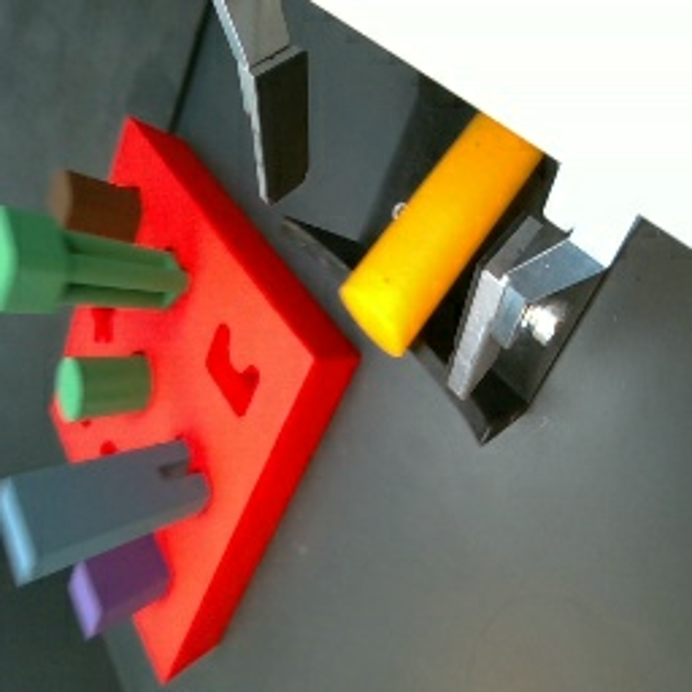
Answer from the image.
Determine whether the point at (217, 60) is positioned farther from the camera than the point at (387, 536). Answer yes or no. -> Yes
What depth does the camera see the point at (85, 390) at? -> The distance between the lens and the point at (85, 390) is 27.0 cm.
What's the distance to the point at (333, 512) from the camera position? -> The distance between the lens and the point at (333, 512) is 27.9 cm.
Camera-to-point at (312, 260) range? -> Relative to the camera, the point at (312, 260) sits at a depth of 28.7 cm.
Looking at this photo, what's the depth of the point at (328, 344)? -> Seen from the camera, the point at (328, 344) lies at a depth of 24.8 cm.
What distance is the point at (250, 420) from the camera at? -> The point at (250, 420) lies at roughly 25.1 cm from the camera.
